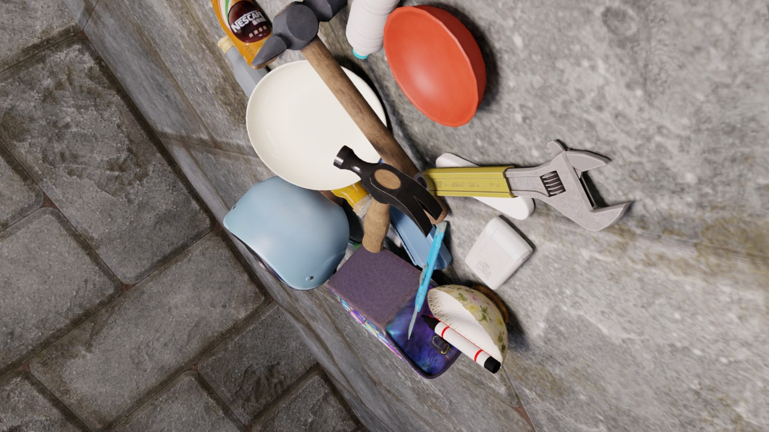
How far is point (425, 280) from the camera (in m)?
0.78
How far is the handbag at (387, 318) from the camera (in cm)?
95.0
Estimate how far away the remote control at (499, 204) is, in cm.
61.4
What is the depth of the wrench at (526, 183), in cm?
56.0
